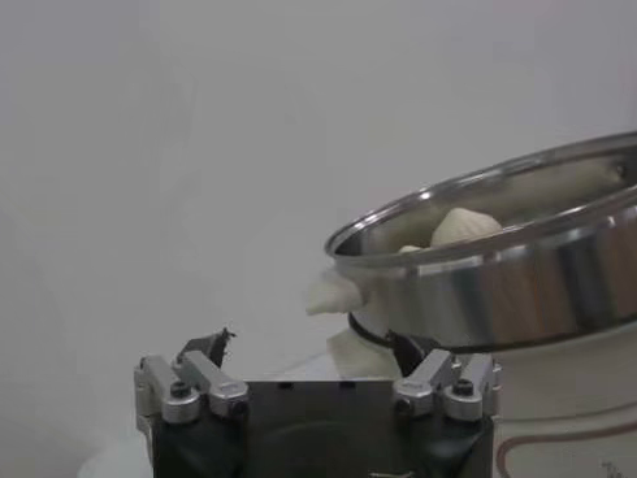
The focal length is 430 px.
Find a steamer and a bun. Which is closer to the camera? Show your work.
Steamer: pixel (545, 278), depth ≈ 25.7 cm
Bun: pixel (460, 226), depth ≈ 43.1 cm
Comparison: 25.7 < 43.1
Closer: steamer
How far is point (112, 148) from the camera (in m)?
0.609
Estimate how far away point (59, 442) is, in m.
0.645
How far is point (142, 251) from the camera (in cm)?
63.6
